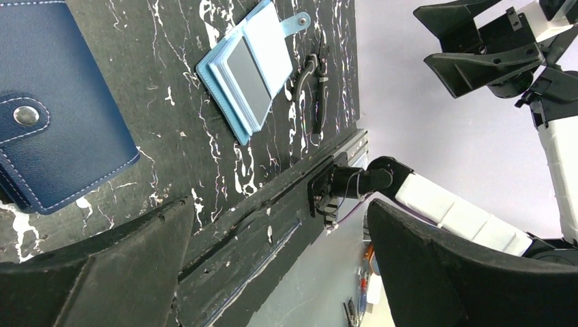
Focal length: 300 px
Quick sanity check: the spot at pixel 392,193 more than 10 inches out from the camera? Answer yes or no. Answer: yes
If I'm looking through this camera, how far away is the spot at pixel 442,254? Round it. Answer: Around 8 centimetres.
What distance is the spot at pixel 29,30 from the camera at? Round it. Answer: That's 15 centimetres.
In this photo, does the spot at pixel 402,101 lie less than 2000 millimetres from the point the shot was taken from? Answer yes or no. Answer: yes
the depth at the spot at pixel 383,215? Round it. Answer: Looks like 12 centimetres.
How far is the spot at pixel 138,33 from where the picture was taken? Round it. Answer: Roughly 22 centimetres from the viewpoint.
